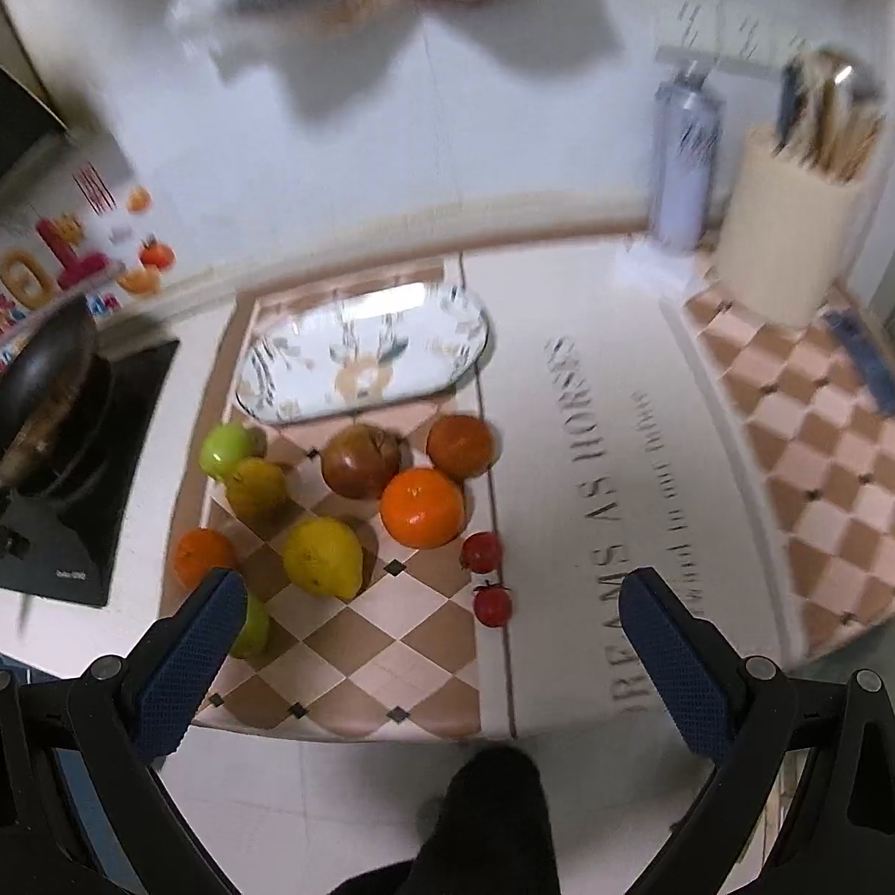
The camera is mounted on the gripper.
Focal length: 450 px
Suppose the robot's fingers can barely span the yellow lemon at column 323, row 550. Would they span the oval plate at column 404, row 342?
no
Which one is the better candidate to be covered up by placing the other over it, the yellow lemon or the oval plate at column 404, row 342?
the yellow lemon
